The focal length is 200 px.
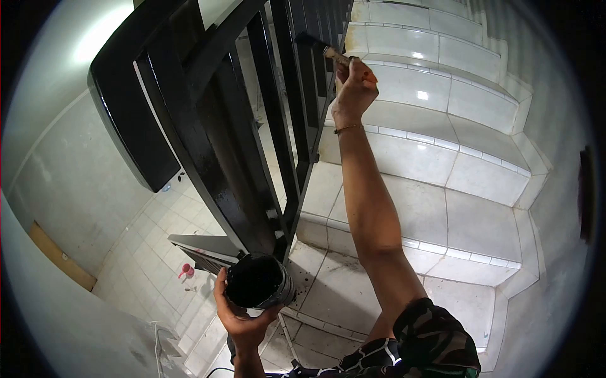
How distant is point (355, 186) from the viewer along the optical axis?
290mm

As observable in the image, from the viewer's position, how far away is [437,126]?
54.8 centimetres

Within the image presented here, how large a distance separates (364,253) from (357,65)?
12.22 inches

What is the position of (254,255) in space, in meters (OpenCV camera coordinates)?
(-0.062, 0.091, 0.278)

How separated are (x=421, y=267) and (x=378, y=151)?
0.452 meters

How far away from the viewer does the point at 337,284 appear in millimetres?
626

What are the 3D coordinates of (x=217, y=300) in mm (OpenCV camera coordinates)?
(-117, 158, 242)

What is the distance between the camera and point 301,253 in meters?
0.738

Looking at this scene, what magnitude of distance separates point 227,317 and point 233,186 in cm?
26.0

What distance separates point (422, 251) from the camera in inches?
19.00

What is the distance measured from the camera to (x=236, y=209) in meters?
0.410

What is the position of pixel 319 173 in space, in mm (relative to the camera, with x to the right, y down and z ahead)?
(94, -84, 774)

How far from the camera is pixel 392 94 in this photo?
71.4 cm

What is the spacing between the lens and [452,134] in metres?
0.498

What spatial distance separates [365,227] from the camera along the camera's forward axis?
0.933ft
